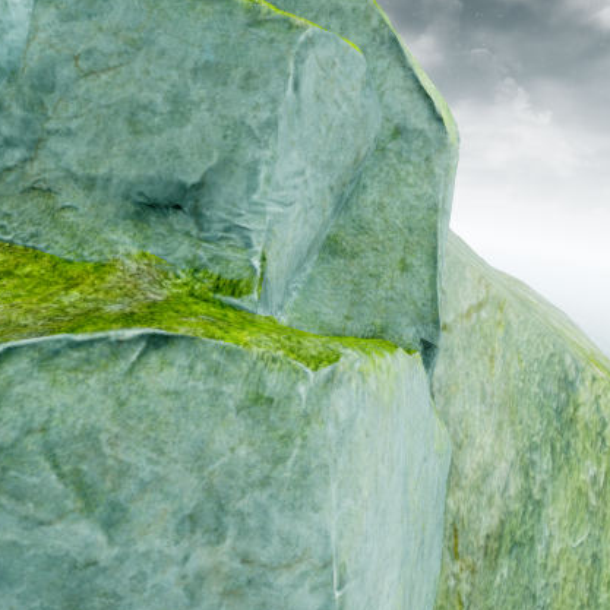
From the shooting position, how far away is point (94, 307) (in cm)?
119

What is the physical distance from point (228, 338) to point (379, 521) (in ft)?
2.61

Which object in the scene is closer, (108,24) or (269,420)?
(269,420)

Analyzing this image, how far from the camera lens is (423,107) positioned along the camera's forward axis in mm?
2610

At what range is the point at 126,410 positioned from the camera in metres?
0.99

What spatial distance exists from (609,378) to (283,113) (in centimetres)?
357

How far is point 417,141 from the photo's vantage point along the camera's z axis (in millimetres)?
2605

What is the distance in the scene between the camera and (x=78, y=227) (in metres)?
1.50

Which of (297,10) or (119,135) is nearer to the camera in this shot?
(119,135)

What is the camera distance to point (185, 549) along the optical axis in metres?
1.02

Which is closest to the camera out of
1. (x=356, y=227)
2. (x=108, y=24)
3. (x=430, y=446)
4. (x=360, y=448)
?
(x=360, y=448)

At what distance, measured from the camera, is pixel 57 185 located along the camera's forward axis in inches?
60.0

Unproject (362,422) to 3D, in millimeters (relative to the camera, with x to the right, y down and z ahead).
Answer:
(152, 311, 1285)

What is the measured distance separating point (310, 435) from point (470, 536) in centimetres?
262

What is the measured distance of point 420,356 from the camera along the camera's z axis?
8.04 feet

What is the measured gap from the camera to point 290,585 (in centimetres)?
108

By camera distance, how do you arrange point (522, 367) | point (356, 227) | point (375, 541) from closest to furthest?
1. point (375, 541)
2. point (356, 227)
3. point (522, 367)

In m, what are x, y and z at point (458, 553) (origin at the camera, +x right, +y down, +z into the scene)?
(0.99, 1.60, 3.15)

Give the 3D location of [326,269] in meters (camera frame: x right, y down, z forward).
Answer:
(0.11, -0.18, 2.29)

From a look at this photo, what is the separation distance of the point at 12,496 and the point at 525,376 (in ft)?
10.9

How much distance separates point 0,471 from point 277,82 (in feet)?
4.56

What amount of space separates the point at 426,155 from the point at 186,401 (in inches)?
83.8

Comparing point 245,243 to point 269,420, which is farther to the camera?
point 245,243
